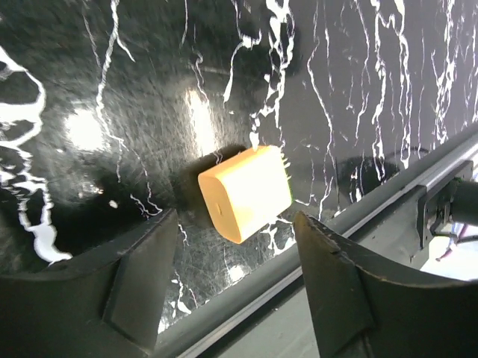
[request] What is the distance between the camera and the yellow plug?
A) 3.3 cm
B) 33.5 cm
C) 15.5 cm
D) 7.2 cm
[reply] C
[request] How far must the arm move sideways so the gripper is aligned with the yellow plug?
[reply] right: 0.5 cm
